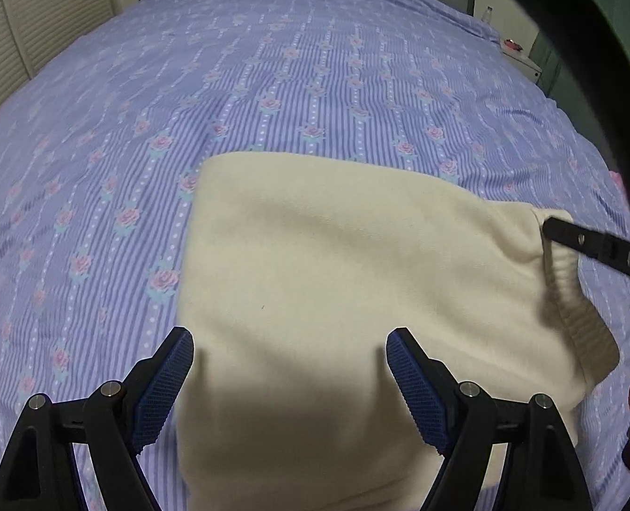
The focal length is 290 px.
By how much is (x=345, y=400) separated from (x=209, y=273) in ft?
0.327

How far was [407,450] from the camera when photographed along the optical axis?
0.398 feet

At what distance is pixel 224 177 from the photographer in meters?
0.181

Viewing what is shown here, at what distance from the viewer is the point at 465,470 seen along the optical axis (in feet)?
0.148

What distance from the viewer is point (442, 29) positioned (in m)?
0.694

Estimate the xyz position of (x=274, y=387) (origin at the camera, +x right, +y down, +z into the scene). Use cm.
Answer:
(-1.9, 6.4, 12.9)

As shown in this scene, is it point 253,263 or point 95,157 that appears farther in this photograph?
point 95,157

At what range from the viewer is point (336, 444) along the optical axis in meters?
0.121

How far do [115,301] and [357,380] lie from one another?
0.176m

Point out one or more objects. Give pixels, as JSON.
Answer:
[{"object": "nightstand", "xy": [522, 55]}]

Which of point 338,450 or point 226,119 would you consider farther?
point 226,119

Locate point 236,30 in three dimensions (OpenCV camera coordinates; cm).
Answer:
(-14.8, -45.9, 43.7)

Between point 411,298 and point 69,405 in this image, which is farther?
point 411,298

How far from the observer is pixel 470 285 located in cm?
17.0

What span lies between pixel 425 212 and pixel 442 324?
0.072 meters

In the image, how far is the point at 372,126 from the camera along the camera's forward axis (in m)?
0.306

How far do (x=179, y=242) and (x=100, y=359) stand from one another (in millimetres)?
110

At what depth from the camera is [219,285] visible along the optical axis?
15.1cm
